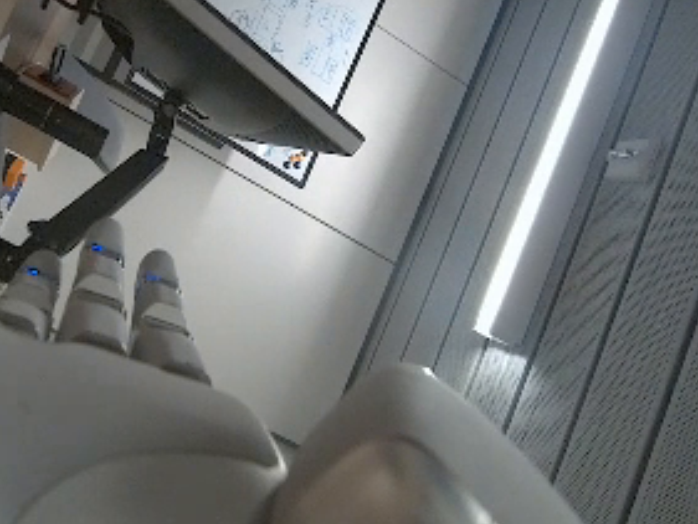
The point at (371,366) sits 2.47 m from the camera.
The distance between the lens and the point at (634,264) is 1.77 m.
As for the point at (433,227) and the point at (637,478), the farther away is the point at (433,227).
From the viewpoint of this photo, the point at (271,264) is 2.34 m away.
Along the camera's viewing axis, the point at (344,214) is 2.48 m out.
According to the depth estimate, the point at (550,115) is 2.26 m from the camera.
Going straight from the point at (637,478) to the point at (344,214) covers 1.32 m.
